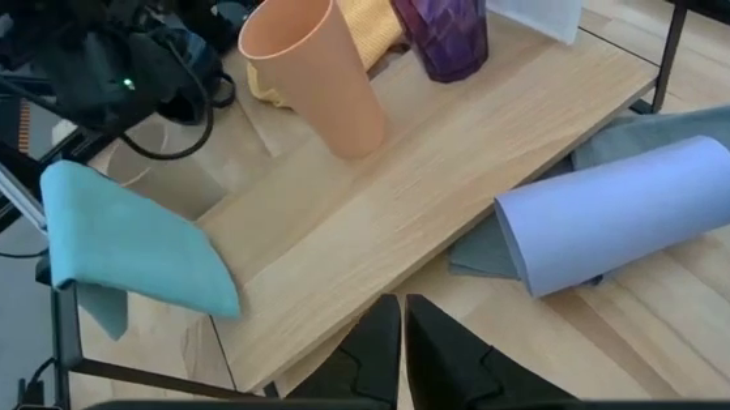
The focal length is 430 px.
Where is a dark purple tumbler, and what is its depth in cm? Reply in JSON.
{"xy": [443, 24], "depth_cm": 33.9}
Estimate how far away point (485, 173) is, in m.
0.33
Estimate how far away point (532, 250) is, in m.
0.26
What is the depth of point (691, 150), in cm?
25.7
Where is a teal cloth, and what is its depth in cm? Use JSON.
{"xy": [127, 247], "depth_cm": 30.0}
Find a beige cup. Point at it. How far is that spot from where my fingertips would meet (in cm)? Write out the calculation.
Where the fingertips would meet: pixel (407, 312), depth ≈ 10.9 cm
Beige cup: pixel (298, 50), depth ≈ 28.3 cm
Forward = object depth - fingertip depth = 28.3 - 10.9 = 17.4 cm
Right of the fingertips ≈ -5.6 cm
Down from the fingertips ≈ -14.4 cm
Total distance = sqrt(forward^2 + right^2 + down^2) = sqrt(17.4^2 + (-5.6)^2 + (-14.4)^2) = 23.3 cm
